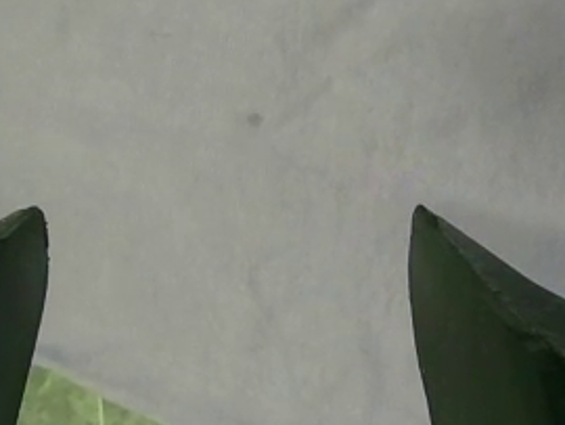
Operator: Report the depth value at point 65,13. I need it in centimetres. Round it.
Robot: 27 centimetres
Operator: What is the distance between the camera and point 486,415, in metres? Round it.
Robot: 0.10 metres
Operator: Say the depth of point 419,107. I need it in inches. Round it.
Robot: 8 inches
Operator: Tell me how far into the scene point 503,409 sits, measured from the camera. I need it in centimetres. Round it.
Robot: 9 centimetres
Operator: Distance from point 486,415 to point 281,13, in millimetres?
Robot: 149 millimetres
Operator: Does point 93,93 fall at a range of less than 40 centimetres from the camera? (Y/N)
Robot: Y
